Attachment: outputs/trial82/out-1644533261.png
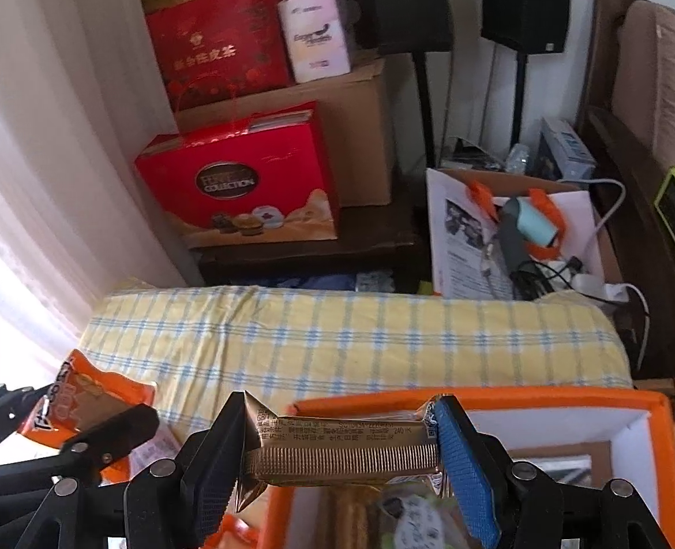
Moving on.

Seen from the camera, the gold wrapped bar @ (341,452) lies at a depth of 9.9 cm.
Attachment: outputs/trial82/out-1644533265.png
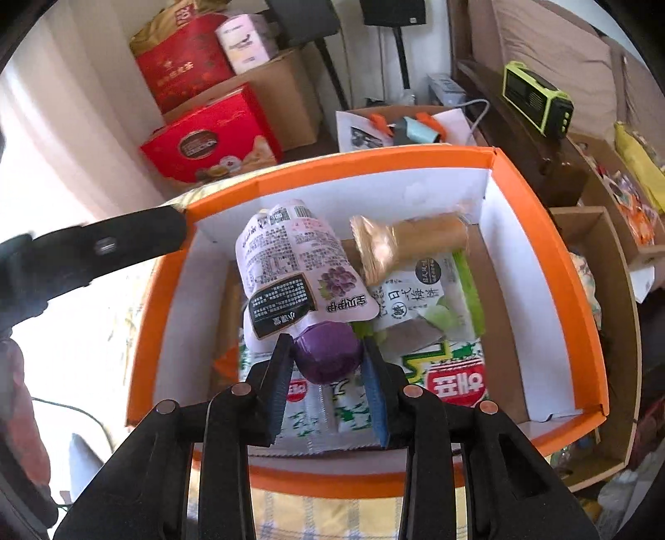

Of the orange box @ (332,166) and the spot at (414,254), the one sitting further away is the orange box @ (332,166).
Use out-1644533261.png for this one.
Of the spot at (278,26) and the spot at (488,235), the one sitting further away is the spot at (488,235).
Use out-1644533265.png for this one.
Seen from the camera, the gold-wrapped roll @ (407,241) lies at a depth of 14.3 cm.
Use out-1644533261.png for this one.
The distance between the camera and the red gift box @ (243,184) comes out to 56.1 cm.
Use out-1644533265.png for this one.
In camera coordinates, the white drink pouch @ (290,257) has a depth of 14.3 cm.
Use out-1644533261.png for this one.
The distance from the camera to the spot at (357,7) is 57.7 cm.
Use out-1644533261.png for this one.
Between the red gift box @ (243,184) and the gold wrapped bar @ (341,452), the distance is 53.0 cm.
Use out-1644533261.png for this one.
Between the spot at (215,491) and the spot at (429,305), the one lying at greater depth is the spot at (429,305).
